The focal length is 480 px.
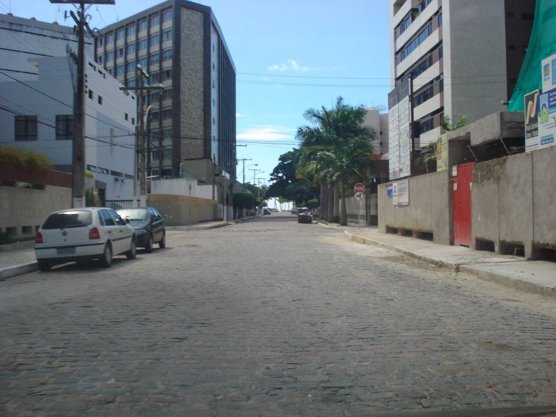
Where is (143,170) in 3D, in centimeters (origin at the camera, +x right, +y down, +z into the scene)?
(-952, -271, 3369)

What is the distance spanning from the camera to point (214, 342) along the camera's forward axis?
5543mm

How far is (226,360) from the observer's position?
16.1 feet

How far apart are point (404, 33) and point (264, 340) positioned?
53476mm

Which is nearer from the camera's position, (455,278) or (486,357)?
(486,357)

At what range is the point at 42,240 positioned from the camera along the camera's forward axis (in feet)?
39.9

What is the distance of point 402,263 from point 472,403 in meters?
9.99

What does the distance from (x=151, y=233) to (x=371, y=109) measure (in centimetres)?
5695

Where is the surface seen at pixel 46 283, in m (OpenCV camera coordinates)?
(-5.03, 1.62, 10.33)

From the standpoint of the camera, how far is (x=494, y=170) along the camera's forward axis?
13383 mm

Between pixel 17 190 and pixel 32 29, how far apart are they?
3041cm

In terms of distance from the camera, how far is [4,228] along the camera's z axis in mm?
18094

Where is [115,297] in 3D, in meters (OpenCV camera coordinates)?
(-2.85, 1.56, 8.34)

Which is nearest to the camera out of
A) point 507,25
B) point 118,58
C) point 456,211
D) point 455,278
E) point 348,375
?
point 348,375

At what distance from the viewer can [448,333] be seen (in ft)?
19.4

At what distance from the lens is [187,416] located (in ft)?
12.0

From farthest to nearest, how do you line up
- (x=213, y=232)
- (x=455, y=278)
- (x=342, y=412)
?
(x=213, y=232), (x=455, y=278), (x=342, y=412)

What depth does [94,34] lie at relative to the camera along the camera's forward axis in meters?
22.1

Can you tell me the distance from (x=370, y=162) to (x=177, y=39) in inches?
1523

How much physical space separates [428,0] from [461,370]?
48.2 m

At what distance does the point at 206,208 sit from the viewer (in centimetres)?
5372

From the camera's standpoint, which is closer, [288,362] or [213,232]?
[288,362]

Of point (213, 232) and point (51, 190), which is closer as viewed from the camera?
point (51, 190)
